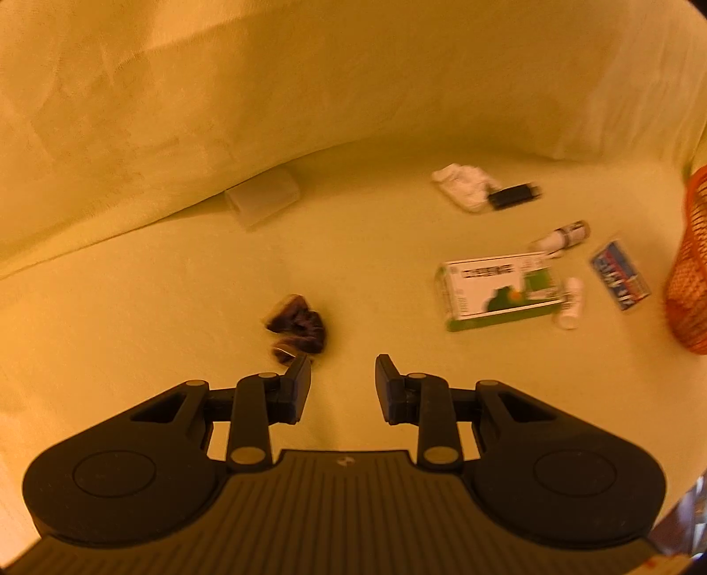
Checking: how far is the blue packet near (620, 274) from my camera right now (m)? The blue packet near (620, 274) sits about 0.280 metres away.
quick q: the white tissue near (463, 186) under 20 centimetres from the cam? No
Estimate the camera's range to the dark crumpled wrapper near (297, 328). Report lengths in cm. 29.5 centimetres.
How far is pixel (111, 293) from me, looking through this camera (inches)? Around 11.8 inches.
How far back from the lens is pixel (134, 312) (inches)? It's about 11.6 inches away.
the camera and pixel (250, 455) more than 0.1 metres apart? No
